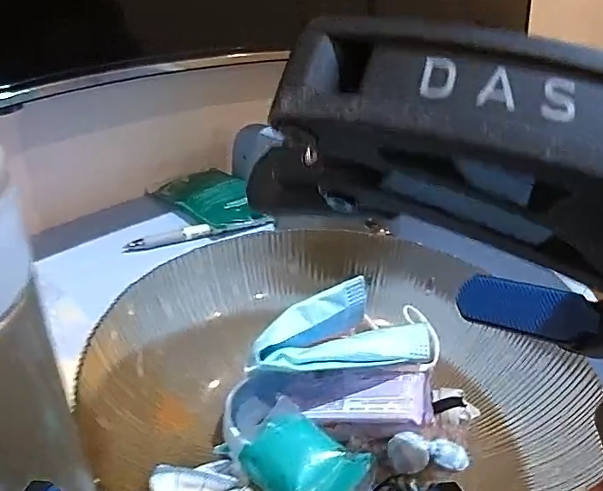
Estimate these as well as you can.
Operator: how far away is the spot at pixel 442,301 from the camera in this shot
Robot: approx. 0.362 m
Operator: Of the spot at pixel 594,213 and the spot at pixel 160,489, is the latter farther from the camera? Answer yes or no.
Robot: yes
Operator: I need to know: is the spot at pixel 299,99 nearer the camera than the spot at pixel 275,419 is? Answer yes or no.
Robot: yes
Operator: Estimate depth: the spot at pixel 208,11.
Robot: approx. 0.423 m
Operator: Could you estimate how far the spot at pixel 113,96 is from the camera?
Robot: approx. 0.497 m
